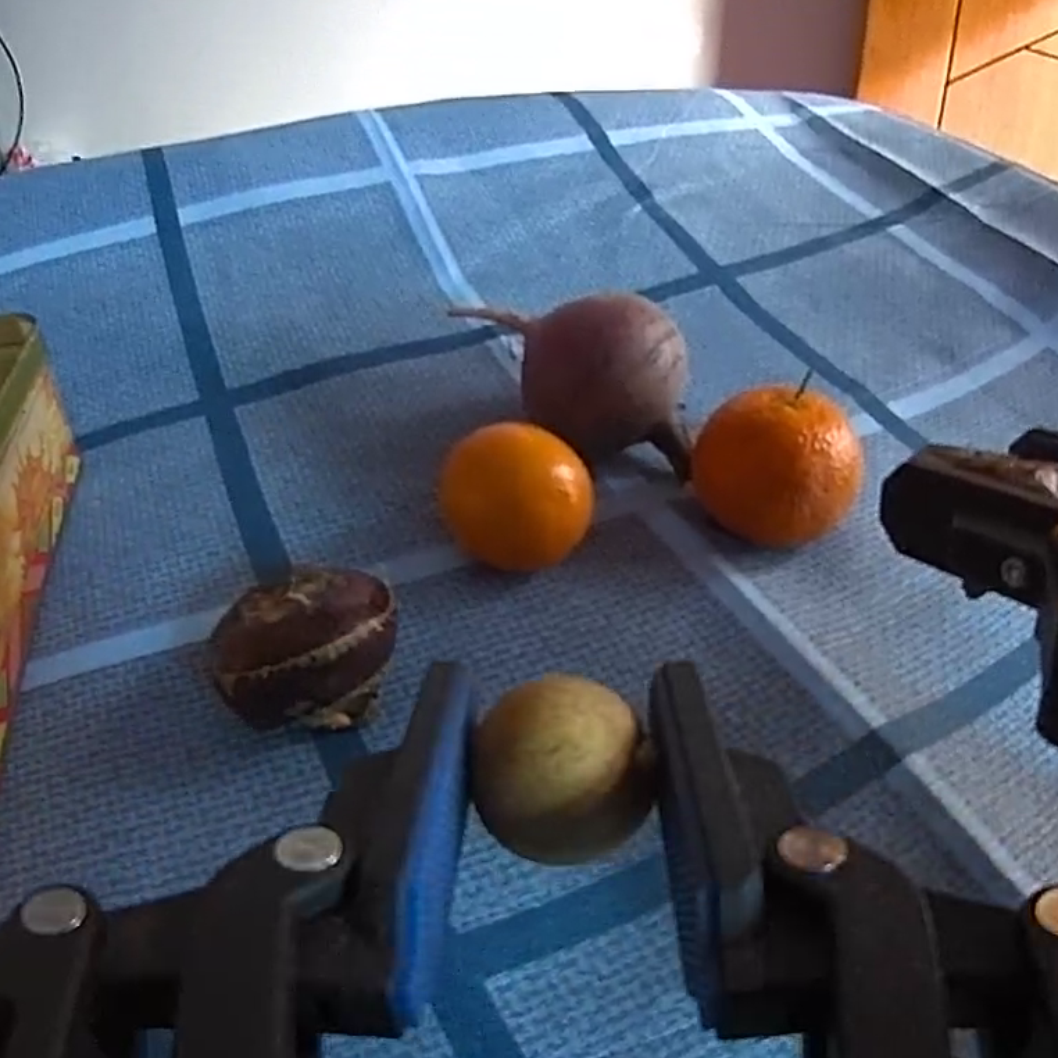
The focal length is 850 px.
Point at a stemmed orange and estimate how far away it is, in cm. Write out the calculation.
Position in the image: (778, 464)
Endpoints: (701, 507), (851, 426)
Apparent span = √((851 − 701)² + (507 − 426)²) = 170 px
Real span ≈ 4.7 cm
Distance = focal length × real span / apparent span = 850 × 4.7 / 170 = 23.5 cm
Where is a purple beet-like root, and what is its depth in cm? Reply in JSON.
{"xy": [604, 376], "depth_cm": 23.9}
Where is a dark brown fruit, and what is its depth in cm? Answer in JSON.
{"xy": [306, 647], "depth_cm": 15.8}
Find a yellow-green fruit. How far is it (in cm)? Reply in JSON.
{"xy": [567, 769], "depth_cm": 9.9}
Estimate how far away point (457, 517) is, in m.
0.210
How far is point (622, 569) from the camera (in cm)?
22.1
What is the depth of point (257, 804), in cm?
15.9
